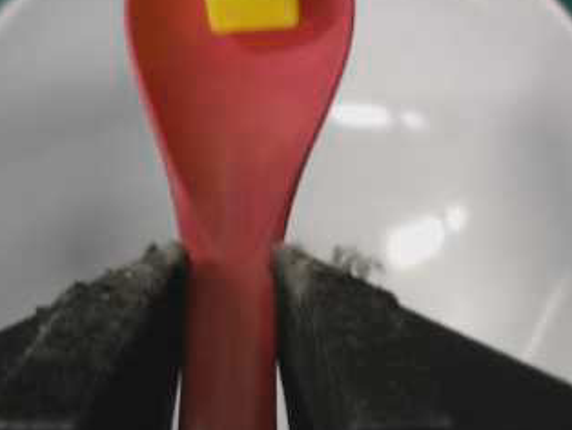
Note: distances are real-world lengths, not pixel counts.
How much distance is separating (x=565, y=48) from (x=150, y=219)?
4.23 inches

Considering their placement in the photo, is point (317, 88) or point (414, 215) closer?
point (317, 88)

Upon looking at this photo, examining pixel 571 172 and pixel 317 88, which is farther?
pixel 571 172

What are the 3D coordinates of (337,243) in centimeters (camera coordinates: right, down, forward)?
(1.3, 0.7, 30.1)

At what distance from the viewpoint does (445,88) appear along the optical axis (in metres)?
0.290

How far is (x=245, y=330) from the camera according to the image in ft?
0.535

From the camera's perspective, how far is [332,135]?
1.000ft

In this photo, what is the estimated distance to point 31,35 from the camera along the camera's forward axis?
27.0cm

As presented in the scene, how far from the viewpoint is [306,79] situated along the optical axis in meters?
0.181

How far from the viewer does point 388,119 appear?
0.301m

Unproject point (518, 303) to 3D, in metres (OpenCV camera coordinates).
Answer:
(0.053, 0.020, 0.273)

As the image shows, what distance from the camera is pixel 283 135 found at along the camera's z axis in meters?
0.178

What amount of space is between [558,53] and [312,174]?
2.87 inches

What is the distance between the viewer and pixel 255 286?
16.7 cm

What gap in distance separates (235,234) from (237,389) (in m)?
0.024

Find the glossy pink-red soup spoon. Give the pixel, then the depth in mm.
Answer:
(235, 132), 178 mm

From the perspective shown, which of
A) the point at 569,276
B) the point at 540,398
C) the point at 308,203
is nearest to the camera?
the point at 540,398

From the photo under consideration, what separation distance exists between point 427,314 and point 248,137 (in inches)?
4.96
